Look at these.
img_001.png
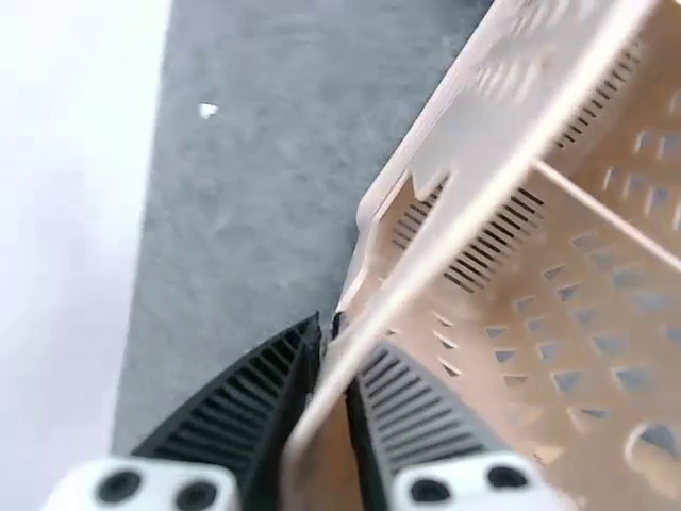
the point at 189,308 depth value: 0.35 m
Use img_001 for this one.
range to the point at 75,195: 0.33 m
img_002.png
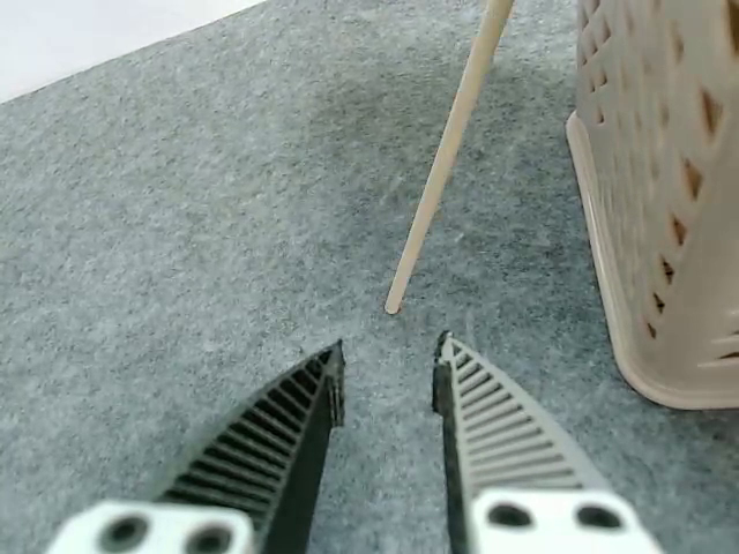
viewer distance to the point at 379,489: 0.17 m
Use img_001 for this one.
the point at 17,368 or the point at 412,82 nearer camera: the point at 412,82
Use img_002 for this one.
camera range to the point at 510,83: 0.25 m
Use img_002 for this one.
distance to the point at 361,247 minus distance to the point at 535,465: 0.14 m
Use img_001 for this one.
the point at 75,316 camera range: 0.36 m
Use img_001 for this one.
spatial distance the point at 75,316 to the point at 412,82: 0.29 m
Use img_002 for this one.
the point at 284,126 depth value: 0.29 m
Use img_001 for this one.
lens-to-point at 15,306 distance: 0.32 m
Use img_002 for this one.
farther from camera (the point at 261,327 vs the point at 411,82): the point at 411,82
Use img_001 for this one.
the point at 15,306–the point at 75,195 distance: 0.08 m
